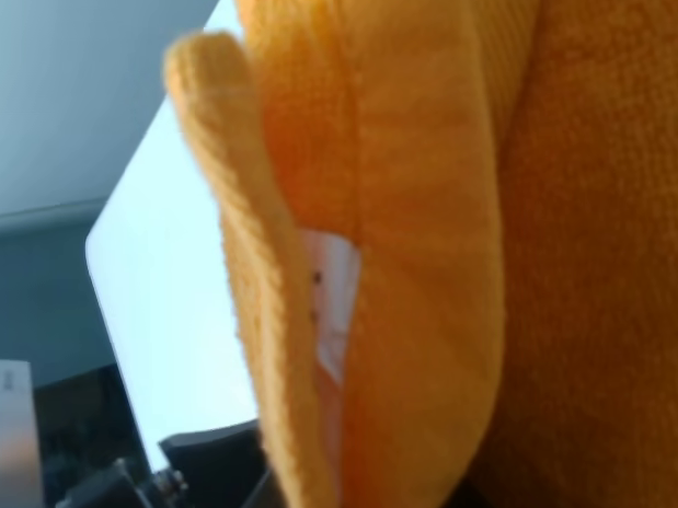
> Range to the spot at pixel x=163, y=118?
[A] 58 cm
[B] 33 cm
B
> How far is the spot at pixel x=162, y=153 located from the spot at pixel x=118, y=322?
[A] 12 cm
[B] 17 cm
B
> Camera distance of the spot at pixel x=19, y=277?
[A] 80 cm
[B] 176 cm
A
